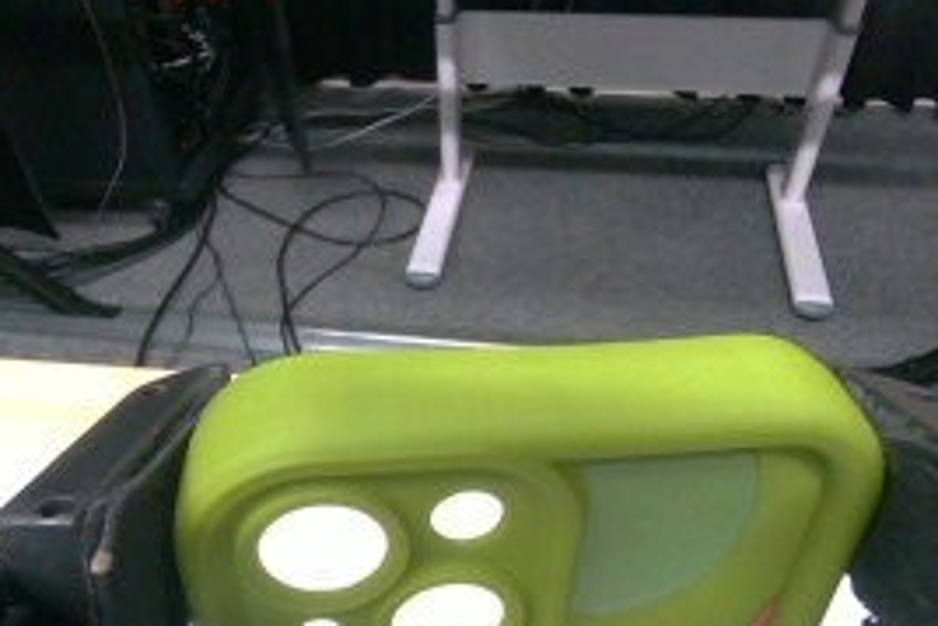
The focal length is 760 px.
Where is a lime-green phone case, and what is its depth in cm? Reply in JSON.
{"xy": [516, 540], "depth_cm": 7.7}
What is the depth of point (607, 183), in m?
1.775
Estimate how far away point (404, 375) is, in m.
0.076
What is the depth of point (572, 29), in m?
1.504
